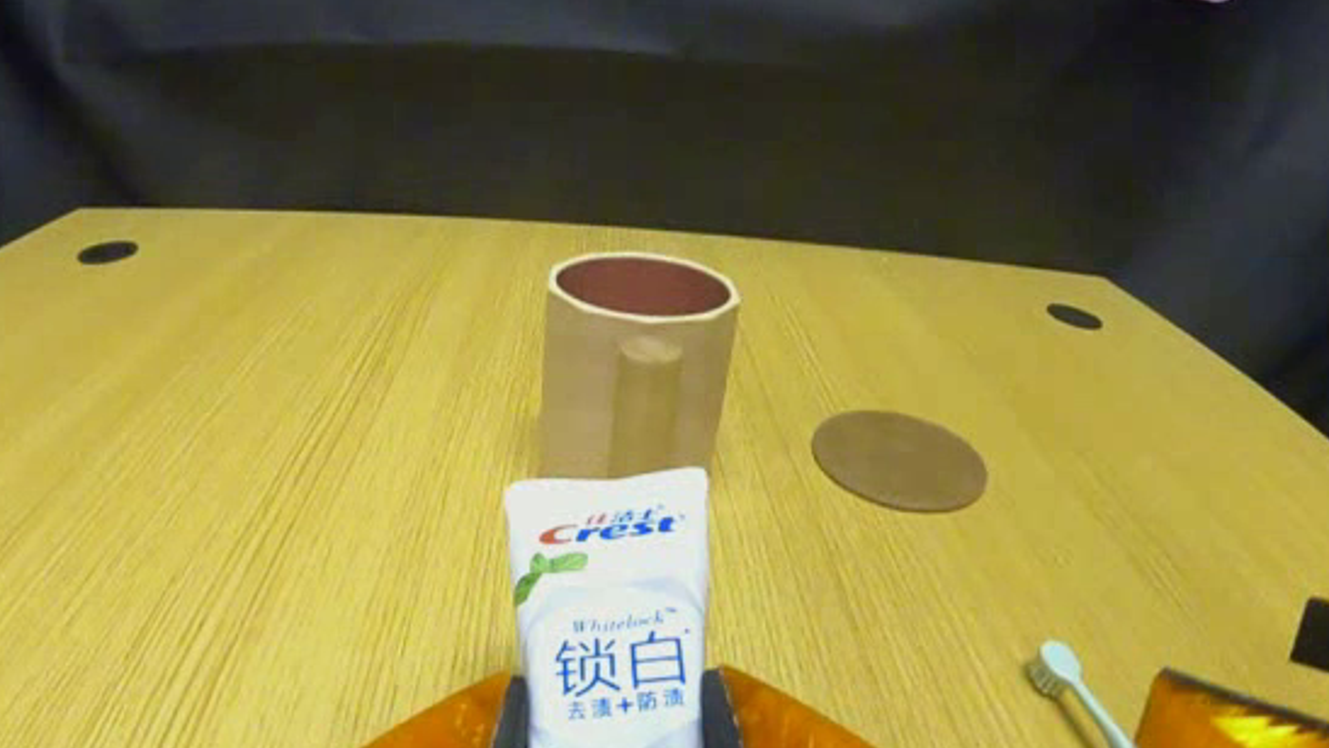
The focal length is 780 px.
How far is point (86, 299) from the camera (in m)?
0.45
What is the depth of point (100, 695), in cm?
18.7
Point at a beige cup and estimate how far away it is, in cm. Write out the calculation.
Location: (654, 431)
Endpoints: (543, 360), (724, 372)
Apparent span = sqrt((724 - 543)^2 + (372 - 360)^2) = 181 px
True span: about 6.7 cm
Depth = focal length * true span / apparent span = 780 * 6.7 / 181 = 28.9 cm
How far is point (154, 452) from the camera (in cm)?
30.9
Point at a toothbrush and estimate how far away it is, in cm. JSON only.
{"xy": [1053, 666], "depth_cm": 22.4}
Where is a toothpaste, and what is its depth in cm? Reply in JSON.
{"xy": [611, 557], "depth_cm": 13.5}
